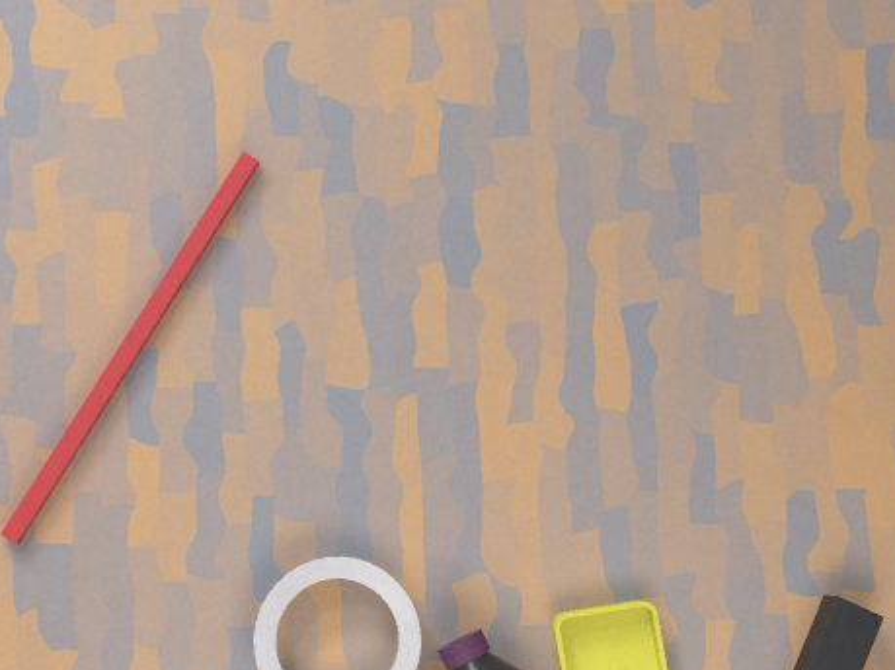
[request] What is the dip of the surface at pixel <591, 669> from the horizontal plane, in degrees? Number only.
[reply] 0
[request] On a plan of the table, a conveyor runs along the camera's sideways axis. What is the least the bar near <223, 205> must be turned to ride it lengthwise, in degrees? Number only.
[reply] 59
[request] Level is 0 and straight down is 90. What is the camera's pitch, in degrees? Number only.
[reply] 82
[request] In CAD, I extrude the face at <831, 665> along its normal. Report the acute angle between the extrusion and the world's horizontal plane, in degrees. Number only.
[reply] 90
